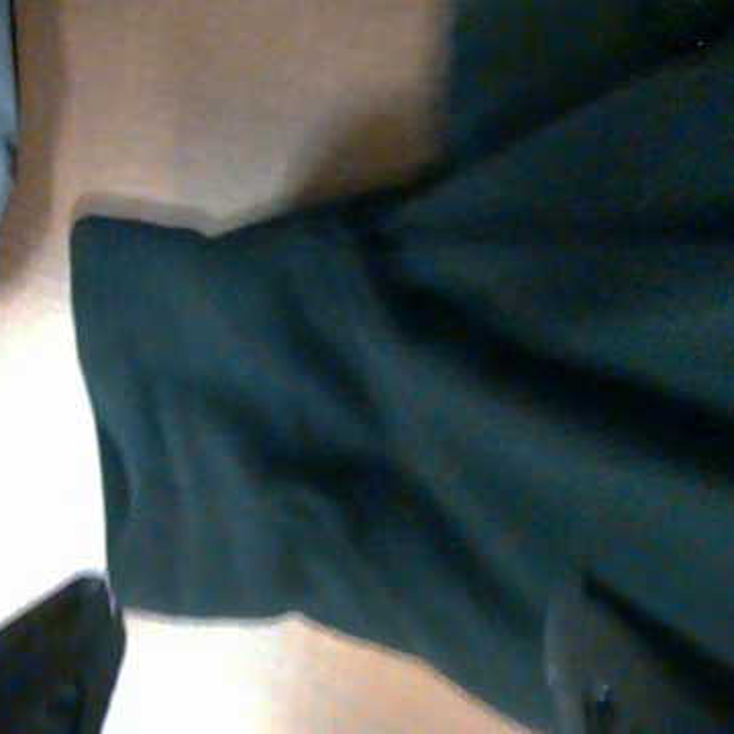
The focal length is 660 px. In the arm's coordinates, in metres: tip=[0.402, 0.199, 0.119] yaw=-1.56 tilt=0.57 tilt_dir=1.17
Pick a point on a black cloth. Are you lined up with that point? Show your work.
Black cloth: pixel (602, 359)
Spot straight below the gripper: (514, 434)
Error right in the image ≈ 0.018 m
Error up in the image ≈ 0.021 m
Image right, in the arm's axes = (cos(yaw), sin(yaw)) = (cos(-1.56), sin(-1.56)) = (0.011, -1.000)
Image up, in the arm's axes = (-sin(yaw), cos(yaw)) = (1.000, 0.011)
Move = error right × image right + error up × image up = 0.018 × (0.011, -1.000) + 0.021 × (1.000, 0.011) = (0.021, -0.018) m
New position = tip + move = (0.402, 0.199) + (0.021, -0.018) = (0.423, 0.181) m
Distance to move = √(0.021² + (-0.018)²) = 0.028 m
Lined up (within 0.02 m)? 0.028 ≥ 0.02, so no
